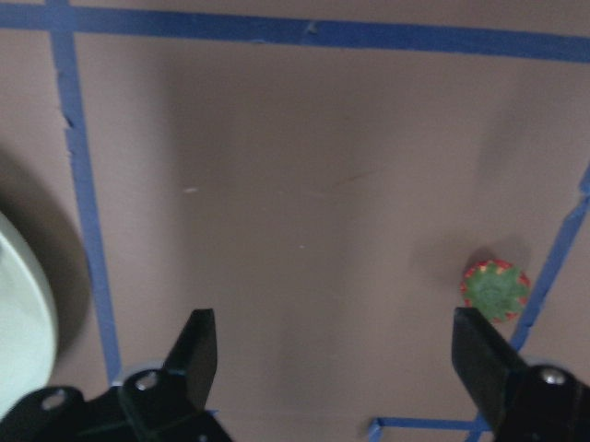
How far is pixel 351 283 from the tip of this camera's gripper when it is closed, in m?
0.072

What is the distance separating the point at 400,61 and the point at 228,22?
7.1 cm

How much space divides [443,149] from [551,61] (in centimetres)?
5.4

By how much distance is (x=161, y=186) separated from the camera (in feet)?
0.666

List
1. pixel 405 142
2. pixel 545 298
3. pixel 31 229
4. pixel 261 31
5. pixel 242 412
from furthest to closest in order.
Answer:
1. pixel 242 412
2. pixel 545 298
3. pixel 31 229
4. pixel 405 142
5. pixel 261 31

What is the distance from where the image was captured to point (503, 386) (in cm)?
10.9

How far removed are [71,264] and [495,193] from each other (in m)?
0.215

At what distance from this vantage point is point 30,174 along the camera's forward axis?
0.655ft

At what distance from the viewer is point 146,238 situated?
0.216m

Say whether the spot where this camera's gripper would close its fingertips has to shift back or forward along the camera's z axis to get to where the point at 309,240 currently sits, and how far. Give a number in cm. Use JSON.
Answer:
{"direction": "forward", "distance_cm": 5.8}

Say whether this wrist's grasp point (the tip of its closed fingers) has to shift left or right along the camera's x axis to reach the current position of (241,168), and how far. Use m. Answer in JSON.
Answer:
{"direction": "left", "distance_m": 0.039}

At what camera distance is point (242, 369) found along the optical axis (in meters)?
0.261

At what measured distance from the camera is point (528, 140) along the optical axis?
0.192m

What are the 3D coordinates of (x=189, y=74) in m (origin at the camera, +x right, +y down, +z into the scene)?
(-0.047, -0.061, 0.179)

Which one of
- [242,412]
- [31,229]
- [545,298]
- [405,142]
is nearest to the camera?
[405,142]

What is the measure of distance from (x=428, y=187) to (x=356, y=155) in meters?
0.038

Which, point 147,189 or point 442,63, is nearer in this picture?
point 442,63

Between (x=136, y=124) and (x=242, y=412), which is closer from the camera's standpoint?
(x=136, y=124)

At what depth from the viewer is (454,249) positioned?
0.721ft

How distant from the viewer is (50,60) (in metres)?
0.176

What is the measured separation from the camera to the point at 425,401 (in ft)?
0.900

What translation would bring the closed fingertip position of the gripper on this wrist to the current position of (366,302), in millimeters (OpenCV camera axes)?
(24, 7, 77)

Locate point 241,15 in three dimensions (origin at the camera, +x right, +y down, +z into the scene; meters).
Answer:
(-0.024, -0.080, 0.168)

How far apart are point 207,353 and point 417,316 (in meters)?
0.142

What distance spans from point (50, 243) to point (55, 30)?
0.103 m

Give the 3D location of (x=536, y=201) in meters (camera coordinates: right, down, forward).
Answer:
(0.113, -0.009, 0.207)
